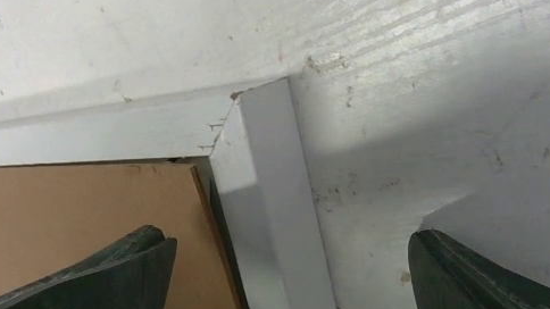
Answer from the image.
the board located at (x=47, y=211) L-R distance from jaws: left: 114 millimeters
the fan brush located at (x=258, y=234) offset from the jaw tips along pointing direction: can't see any fan brush
